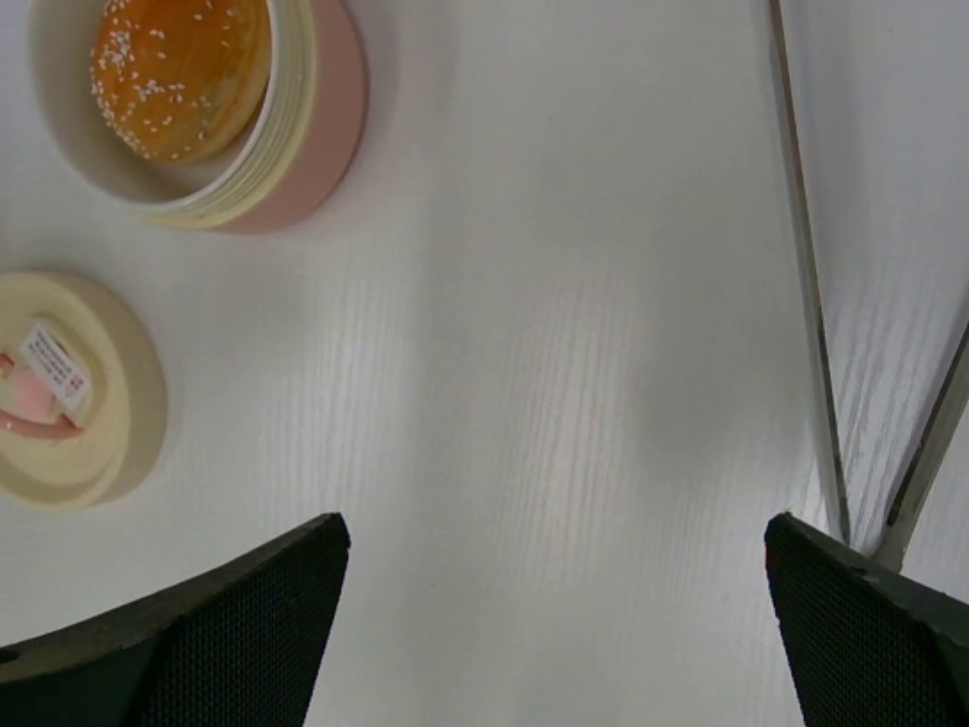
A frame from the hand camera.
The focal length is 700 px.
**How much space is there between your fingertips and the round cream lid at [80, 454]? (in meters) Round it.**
0.29

